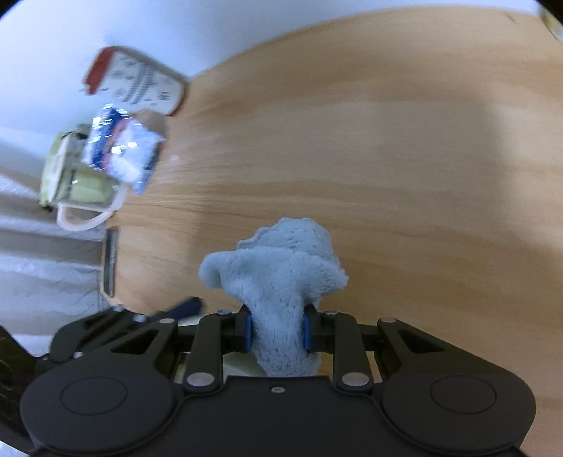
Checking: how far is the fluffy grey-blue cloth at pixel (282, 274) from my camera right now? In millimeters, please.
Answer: 116
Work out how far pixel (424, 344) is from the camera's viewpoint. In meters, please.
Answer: 0.070
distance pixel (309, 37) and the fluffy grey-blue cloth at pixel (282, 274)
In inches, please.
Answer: 11.4
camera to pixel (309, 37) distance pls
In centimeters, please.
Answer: 24.3
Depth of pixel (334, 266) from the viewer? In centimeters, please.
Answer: 12.4
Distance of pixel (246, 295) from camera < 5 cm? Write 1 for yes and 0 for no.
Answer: 0
